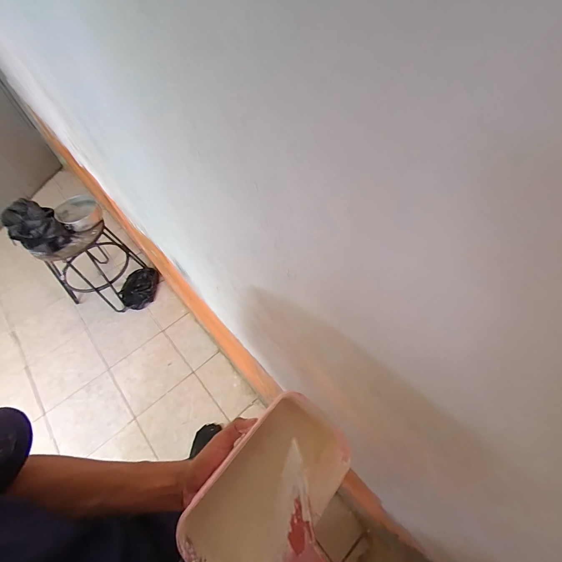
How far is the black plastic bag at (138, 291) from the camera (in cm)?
173.5
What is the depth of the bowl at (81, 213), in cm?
139.7
